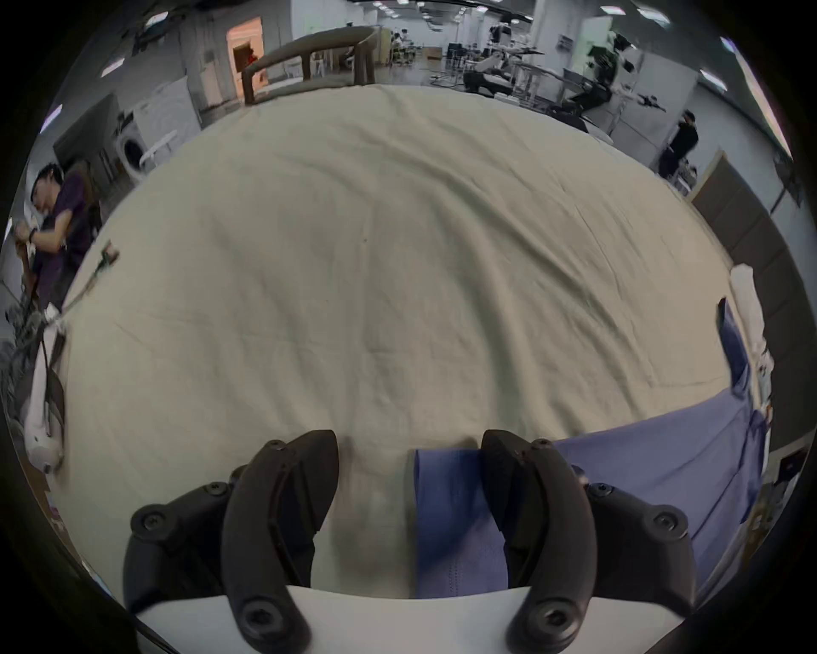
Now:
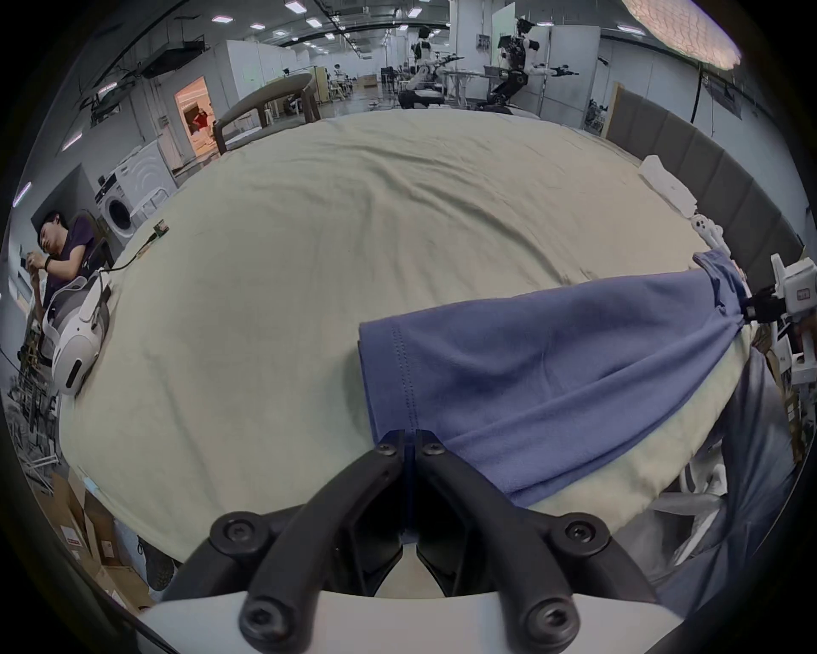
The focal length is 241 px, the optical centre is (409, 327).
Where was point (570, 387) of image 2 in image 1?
out of view
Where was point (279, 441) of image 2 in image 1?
out of view
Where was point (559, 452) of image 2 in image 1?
out of view
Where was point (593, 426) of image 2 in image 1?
out of view
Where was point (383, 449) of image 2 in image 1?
on the gripper
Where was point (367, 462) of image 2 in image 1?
on the gripper
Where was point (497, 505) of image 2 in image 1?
on the gripper
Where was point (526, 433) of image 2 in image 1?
out of view
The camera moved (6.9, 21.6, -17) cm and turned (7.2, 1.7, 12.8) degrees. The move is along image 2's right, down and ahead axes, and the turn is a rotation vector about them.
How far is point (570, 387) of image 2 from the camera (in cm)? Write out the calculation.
Same point in image 1: out of view, so can't triangulate
Depth by eye: about 13.3 cm
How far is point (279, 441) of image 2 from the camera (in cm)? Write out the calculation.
Same point in image 1: out of view, so can't triangulate
Depth by eye: about 12.0 cm
